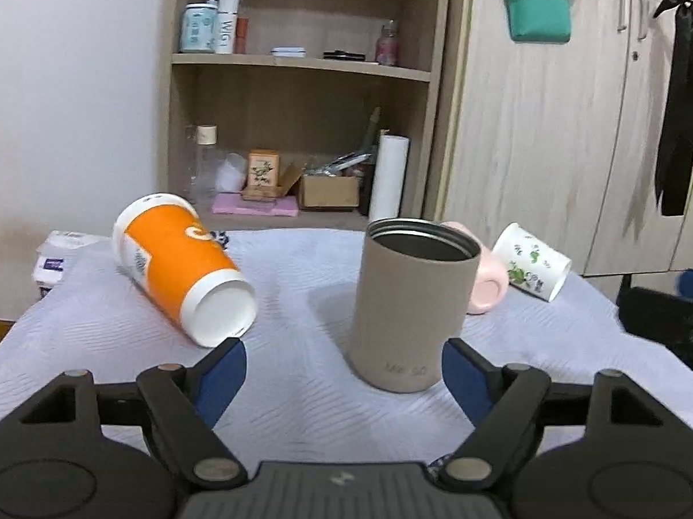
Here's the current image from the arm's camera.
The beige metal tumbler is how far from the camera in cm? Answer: 24.8 centimetres.
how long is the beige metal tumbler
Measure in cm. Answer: 11.8 centimetres.
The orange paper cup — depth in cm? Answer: 29.2 centimetres.
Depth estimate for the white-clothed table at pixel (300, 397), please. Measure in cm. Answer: 26.2 centimetres.
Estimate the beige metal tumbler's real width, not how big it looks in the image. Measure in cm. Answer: 7.1 centimetres.
